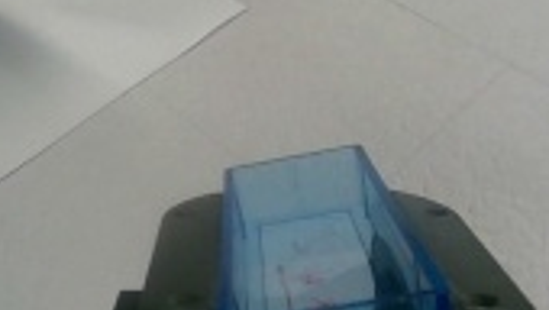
Which of the point at (192, 79) or the point at (431, 243) is the shorter distance from the camera?
Answer:
the point at (431, 243)
Which one is closer to the lens, the point at (230, 59) or the point at (124, 240), in this image?
Answer:
the point at (124, 240)
I need to know: is the point at (192, 150) over 20 inches from the camera? Answer yes or no.
Answer:
no
How far into the scene is the point at (259, 69), counting from the camera?
Answer:
approximately 10.1 inches
Range to the point at (414, 24)?
Answer:
approximately 10.4 inches
Straight-line distance, the point at (230, 59) to the point at (192, 79)?
Answer:
approximately 0.6 inches
